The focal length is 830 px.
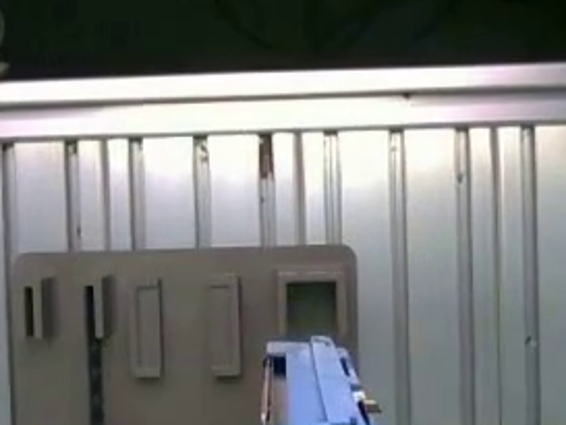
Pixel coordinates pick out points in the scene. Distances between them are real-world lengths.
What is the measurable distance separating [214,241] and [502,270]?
17.7cm

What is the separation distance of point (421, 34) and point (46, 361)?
99.1 centimetres

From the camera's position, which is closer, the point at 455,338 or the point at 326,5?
the point at 455,338

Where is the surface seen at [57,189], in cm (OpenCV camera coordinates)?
(-13.9, -1.4, 50.4)

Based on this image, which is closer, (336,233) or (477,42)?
(336,233)

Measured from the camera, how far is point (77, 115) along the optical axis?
0.51 m

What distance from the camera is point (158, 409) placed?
49.4 cm

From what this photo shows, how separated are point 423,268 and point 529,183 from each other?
83mm

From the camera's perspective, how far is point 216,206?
0.50 meters

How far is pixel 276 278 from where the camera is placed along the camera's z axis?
49.2cm

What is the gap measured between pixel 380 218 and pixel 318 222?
0.04 metres

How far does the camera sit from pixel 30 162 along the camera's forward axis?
1.655 feet

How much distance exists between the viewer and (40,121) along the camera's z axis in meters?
0.50

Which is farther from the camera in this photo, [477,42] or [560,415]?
[477,42]

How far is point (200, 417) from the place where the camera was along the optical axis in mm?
494

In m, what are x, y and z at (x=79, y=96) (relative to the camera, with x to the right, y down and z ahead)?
(-0.124, -0.071, 0.503)

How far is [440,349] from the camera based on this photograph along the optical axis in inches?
19.75

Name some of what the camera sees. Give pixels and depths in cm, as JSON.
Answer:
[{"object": "grey moulded plastic fixture", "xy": [183, 407], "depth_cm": 49.4}]
